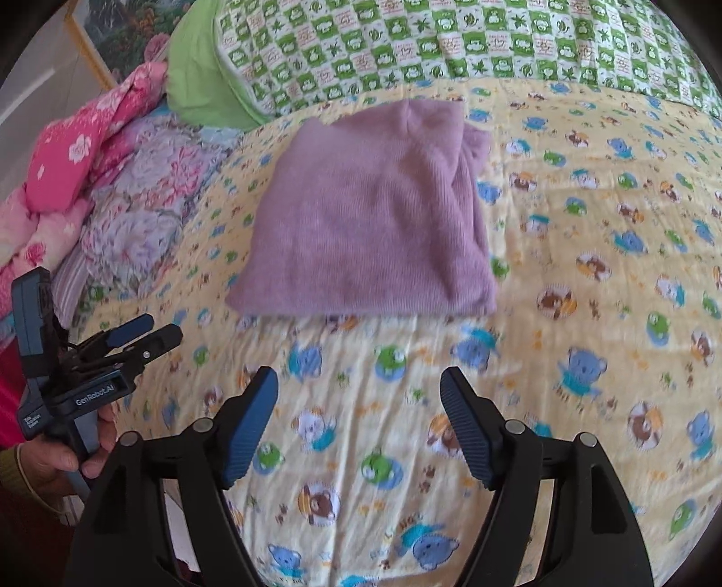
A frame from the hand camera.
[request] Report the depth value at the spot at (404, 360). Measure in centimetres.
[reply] 19.0
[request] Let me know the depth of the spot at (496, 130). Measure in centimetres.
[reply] 26.4
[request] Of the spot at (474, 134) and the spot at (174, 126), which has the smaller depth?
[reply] spot at (474, 134)
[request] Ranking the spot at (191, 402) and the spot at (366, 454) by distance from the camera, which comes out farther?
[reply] spot at (191, 402)
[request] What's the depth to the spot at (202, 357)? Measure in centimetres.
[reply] 26.5
